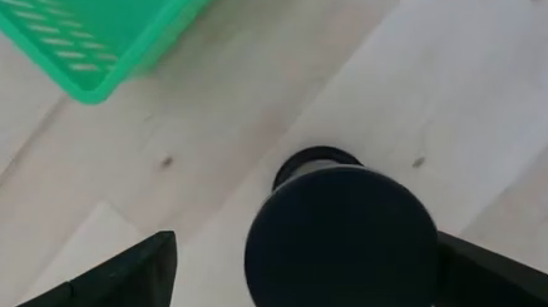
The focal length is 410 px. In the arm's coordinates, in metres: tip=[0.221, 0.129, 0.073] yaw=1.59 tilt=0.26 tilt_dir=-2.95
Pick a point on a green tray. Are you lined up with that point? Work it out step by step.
Green tray: at (80, 6)
Where the gripper would land: (296, 244)
Offset right in the image ≈ -0.097 m
Offset up in the image ≈ 0.089 m
Image right, in the arm's axes = (cos(yaw), sin(yaw)) = (cos(1.59), sin(1.59)) = (-0.019, 1.000)
Image up, in the arm's axes = (-sin(yaw), cos(yaw)) = (-1.000, -0.019)
Move = offset right × image right + offset up × image up = -0.097 × (-0.019, 1.000) + 0.089 × (-1.000, -0.019) = (-0.087, -0.099) m
Goal = tip + move = (0.221, 0.129) + (-0.087, -0.099) = (0.134, 0.030) m
Length of the move = √((-0.087)² + (-0.099)²) = 0.132 m
Lined up (within 0.02 m)? 0.132 ≥ 0.02, so no
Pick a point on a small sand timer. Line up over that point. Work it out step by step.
Small sand timer: at (341, 256)
Where the gripper would land: (296, 244)
Offset right in the image ≈ 0.009 m
Offset up in the image ≈ 0.003 m
Image right, in the arm's axes = (cos(yaw), sin(yaw)) = (cos(1.59), sin(1.59)) = (-0.019, 1.000)
Image up, in the arm's axes = (-sin(yaw), cos(yaw)) = (-1.000, -0.019)
Move = offset right × image right + offset up × image up = 0.009 × (-0.019, 1.000) + 0.003 × (-1.000, -0.019) = (-0.003, 0.009) m
Goal = tip + move = (0.221, 0.129) + (-0.003, 0.009) = (0.218, 0.138) m
Length of the move = √((-0.003)² + 0.009²) = 0.009 m
Lined up already (within 0.02 m)? 0.009 < 0.02, so yes
